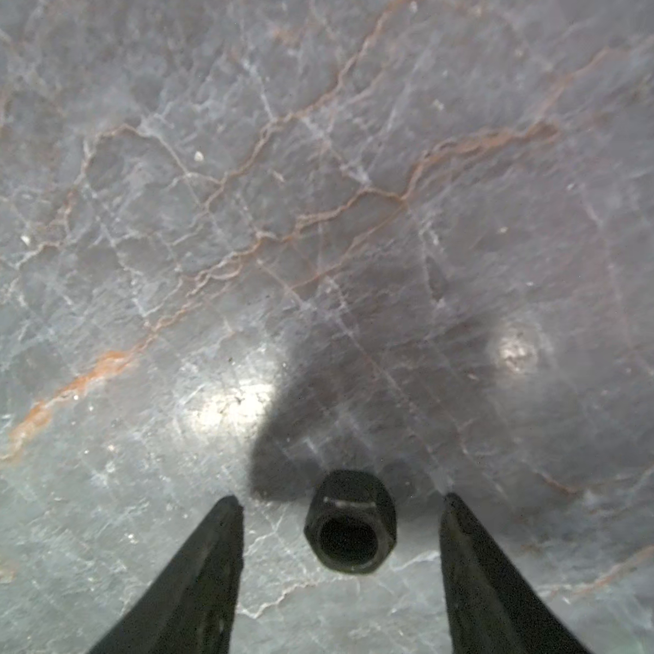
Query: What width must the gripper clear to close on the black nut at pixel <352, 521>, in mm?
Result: It measures about 22 mm.
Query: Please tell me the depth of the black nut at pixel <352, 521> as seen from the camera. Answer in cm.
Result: The depth is 9.4 cm.
